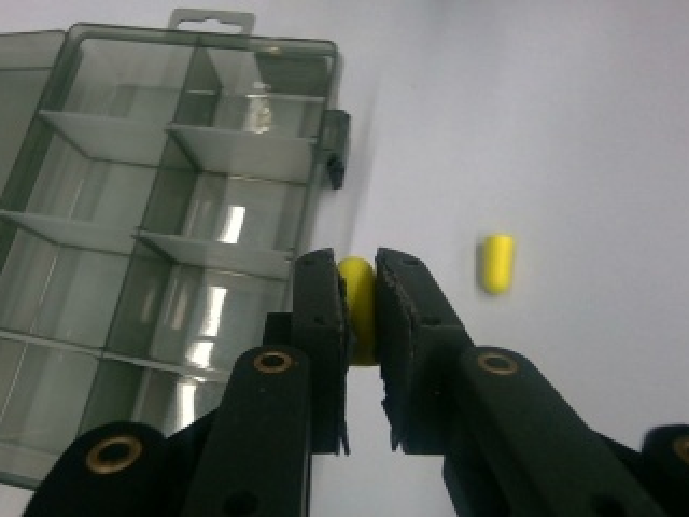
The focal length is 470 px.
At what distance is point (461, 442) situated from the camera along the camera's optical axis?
0.229ft

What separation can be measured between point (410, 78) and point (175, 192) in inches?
5.23

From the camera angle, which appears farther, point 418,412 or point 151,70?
point 151,70

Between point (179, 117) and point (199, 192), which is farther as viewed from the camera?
point (199, 192)

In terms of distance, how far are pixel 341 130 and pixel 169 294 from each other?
10.8cm

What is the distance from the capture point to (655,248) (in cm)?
21.6

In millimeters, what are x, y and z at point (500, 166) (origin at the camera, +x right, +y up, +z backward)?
(74, 44, -229)

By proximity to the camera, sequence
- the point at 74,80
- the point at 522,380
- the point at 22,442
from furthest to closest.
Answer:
the point at 74,80
the point at 22,442
the point at 522,380

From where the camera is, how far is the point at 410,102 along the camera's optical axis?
0.241 meters

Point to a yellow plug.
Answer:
(354, 309)

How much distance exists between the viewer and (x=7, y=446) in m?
0.197

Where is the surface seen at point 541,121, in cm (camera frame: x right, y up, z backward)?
(9.6, 6.7, -23.5)

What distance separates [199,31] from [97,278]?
0.128 m

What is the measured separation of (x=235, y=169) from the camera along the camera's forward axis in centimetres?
22.4

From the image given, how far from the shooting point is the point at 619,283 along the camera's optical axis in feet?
0.696

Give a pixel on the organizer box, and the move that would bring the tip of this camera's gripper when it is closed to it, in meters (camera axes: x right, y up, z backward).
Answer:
(117, 235), offset (-0.097, 0.017, -0.074)

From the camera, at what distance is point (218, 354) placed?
0.677ft

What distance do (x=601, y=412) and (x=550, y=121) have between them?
0.136 m

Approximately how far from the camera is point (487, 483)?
6.2 cm
